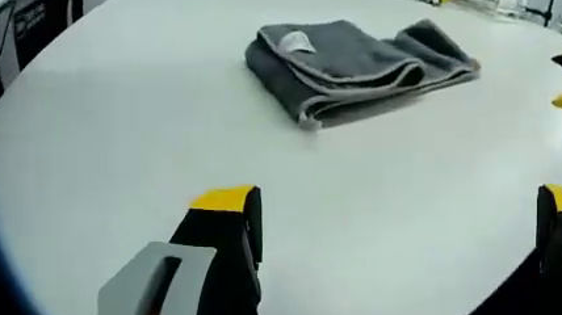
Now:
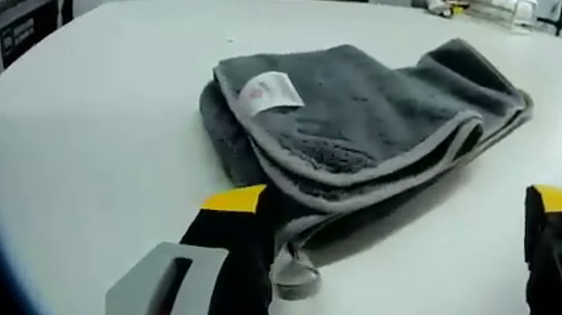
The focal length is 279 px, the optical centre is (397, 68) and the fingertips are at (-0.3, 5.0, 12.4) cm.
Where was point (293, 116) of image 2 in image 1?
[309, 55]
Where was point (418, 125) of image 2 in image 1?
[383, 65]
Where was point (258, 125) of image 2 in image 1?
[291, 56]
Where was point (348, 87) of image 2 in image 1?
[343, 44]
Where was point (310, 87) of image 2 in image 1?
[319, 43]
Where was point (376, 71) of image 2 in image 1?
[362, 37]
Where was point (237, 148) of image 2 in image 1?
[278, 70]
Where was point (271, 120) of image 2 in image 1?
[298, 54]
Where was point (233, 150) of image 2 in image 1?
[275, 72]
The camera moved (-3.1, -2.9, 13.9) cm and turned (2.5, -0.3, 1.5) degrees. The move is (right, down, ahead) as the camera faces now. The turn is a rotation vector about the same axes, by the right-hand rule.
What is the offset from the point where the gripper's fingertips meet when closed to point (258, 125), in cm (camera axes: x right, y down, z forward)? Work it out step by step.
Match in image 1: (291, 56)
Lens distortion: too large to triangulate
Depth ≈ 13.6 cm
Right of the camera ≈ -7.6 cm
Down from the camera ≈ 3.1 cm
Offset = (right, down, depth) − fingertips = (-7.6, 3.1, 13.6) − (-0.3, 5.0, 12.4) = (-7.3, -1.9, 1.2) cm
Between the fingers? no
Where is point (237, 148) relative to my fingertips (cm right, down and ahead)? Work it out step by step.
Match in image 1: (278, 70)
Lens distortion: too large to triangulate
Depth ≈ 13.9 cm
Right of the camera ≈ -9.4 cm
Down from the camera ≈ 4.7 cm
Offset = (right, down, depth) − fingertips = (-9.4, 4.7, 13.9) − (-0.3, 5.0, 12.4) = (-9.1, -0.3, 1.5) cm
Between the fingers? no
